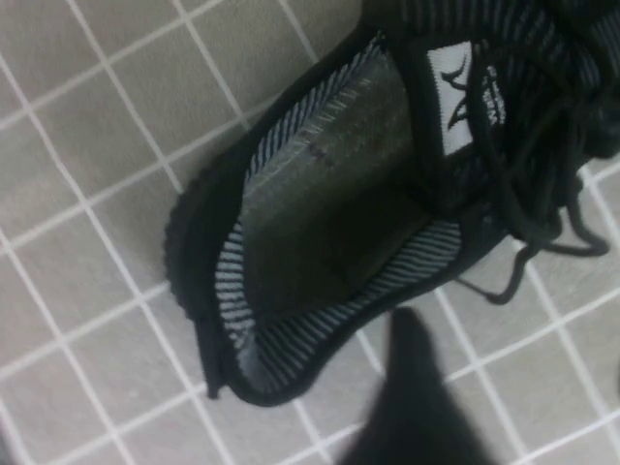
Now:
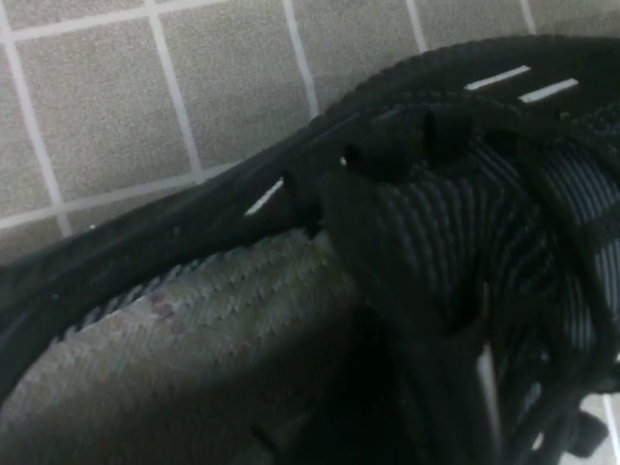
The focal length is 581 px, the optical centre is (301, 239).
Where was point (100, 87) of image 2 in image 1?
[247, 38]
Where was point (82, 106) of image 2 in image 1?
[239, 53]
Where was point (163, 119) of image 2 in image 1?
[289, 47]
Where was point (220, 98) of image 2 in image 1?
[323, 21]
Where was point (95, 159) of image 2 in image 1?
[254, 85]
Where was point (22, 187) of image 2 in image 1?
[217, 114]
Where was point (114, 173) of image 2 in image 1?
[268, 91]
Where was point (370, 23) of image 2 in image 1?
out of view
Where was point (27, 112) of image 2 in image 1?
[209, 66]
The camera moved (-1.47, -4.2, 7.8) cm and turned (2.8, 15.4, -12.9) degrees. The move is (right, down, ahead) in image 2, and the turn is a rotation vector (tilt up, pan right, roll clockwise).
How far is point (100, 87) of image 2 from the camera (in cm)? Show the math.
Match in image 1: (247, 38)
Lens distortion: small
With the camera's turn undone = (247, 38) rotated by (-2.8, -15.4, 12.9) degrees = (131, 34)
Parallax in y = 34 − 87 = -53 px
Pixels from centre = 34 − 239 = -205 px
Depth = (focal length × move down − pixels from centre × move ahead) ÷ parallax = (581 × (-4.2) − (-205) × 7.8) ÷ (-53) = (-2440.2 − (-1599)) ÷ (-53) = -841.2 ÷ (-53) = 15.9 cm
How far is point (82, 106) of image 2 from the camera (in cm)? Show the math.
Match in image 1: (239, 53)
Lens distortion: small
With the camera's turn undone = (239, 53) rotated by (-2.8, -15.4, 12.9) degrees = (119, 47)
Parallax in y = 47 − 106 = -59 px
Pixels from centre = 47 − 239 = -192 px
Depth = (focal length × move down − pixels from centre × move ahead) ÷ parallax = (581 × (-4.2) − (-192) × 7.8) ÷ (-59) = (-2440.2 − (-1497.6)) ÷ (-59) = -942.6 ÷ (-59) = 16.0 cm
